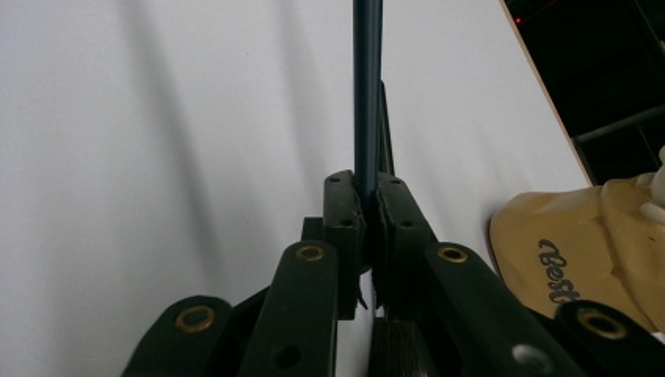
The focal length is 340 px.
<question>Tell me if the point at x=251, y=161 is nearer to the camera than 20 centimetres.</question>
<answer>Yep</answer>
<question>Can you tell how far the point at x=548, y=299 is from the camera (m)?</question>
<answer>Roughly 0.173 metres</answer>
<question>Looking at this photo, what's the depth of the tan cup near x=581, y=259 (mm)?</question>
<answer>Roughly 160 millimetres</answer>
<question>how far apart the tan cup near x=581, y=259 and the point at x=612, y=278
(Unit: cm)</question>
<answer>Roughly 1.3 centimetres</answer>
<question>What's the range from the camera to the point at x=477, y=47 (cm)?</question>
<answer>Roughly 29.9 centimetres</answer>
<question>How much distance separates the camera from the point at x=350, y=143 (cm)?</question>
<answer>Roughly 16.3 centimetres</answer>
